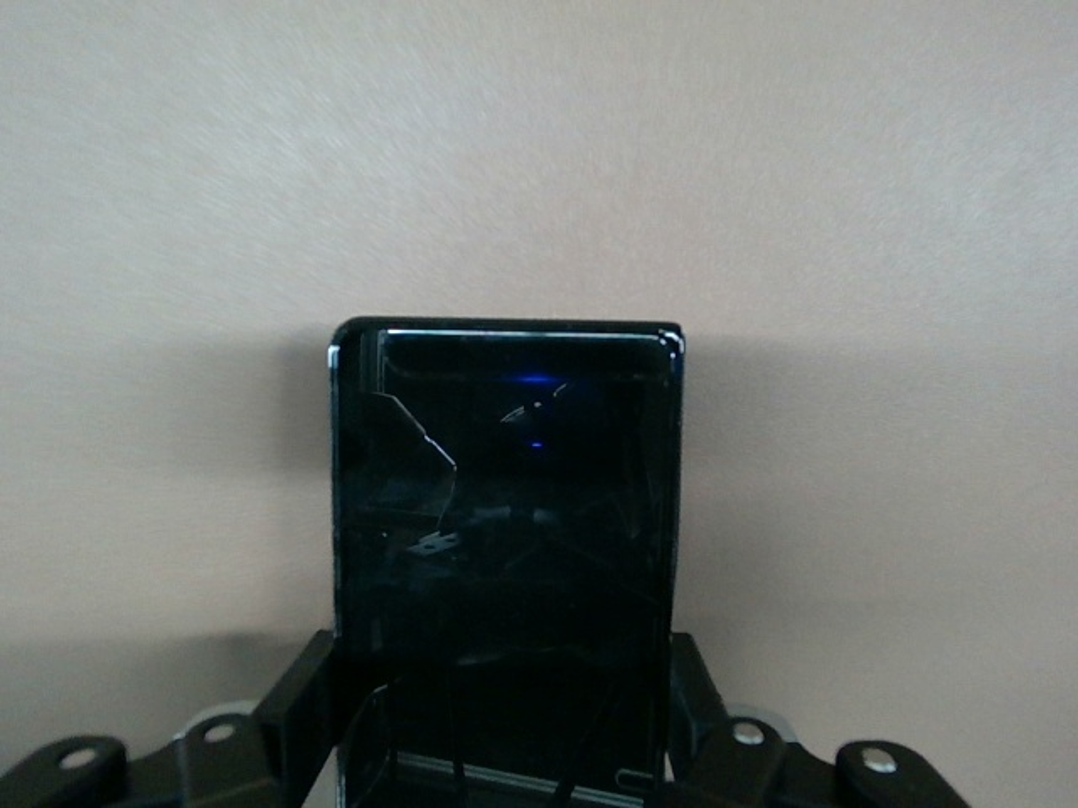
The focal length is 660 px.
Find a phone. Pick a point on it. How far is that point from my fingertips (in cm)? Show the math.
Where the fingertips would meet: pixel (503, 658), depth: about 16.4 cm
Phone: pixel (507, 450), depth: about 12.7 cm
Ahead = object depth - fingertip depth = 12.7 - 16.4 = -3.7 cm
Right of the fingertips: about 0.3 cm
Down from the fingertips: about -5.5 cm
Total distance = sqrt(ahead^2 + right^2 + down^2) = sqrt((-3.7)^2 + 0.3^2 + (-5.5)^2) = 6.6 cm
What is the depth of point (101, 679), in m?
0.15
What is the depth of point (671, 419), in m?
0.12
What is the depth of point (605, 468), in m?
0.13
